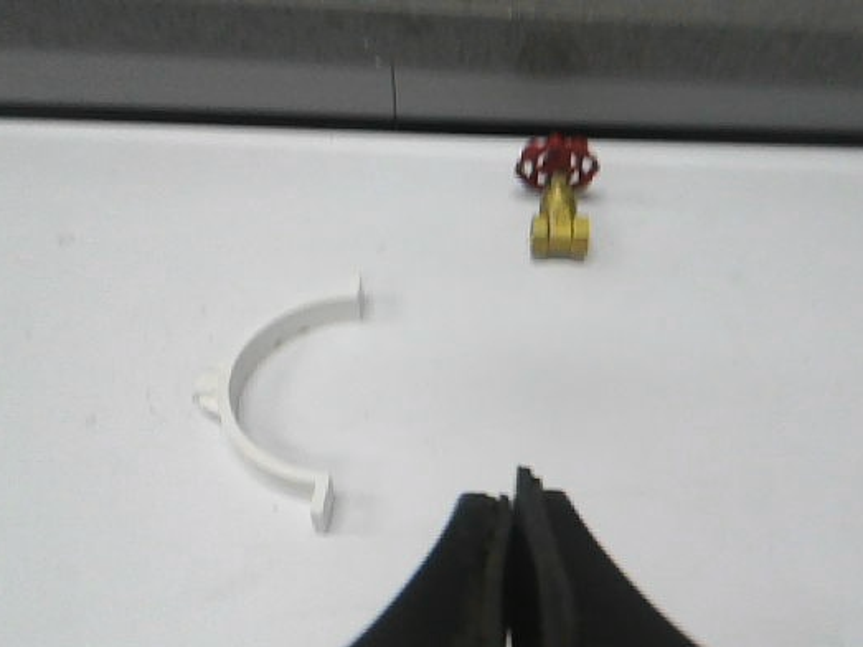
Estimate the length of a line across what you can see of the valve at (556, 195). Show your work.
Actual size ≈ 7.3 cm
Opposite edges: (554, 254), (559, 133)
Size in the image = √((559 − 554)² + (254 − 133)²) = 121 px
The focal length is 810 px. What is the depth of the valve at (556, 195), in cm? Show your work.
Depth = focal length × actual size / size in the image = 810 × 7.3 / 121 = 48.9 cm
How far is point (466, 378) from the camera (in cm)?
42.4
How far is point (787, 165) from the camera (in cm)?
54.8
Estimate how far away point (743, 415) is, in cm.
41.6
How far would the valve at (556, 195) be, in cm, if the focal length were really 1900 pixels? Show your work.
Depth = focal length × actual size / size in the image = 1900 × 7.3 / 121 = 114.6 cm
